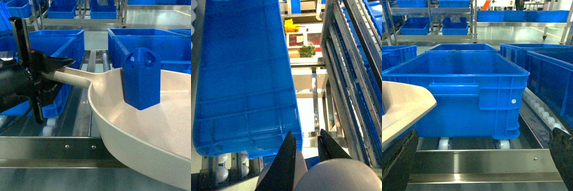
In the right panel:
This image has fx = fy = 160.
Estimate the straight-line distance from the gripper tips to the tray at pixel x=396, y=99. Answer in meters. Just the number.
0.257
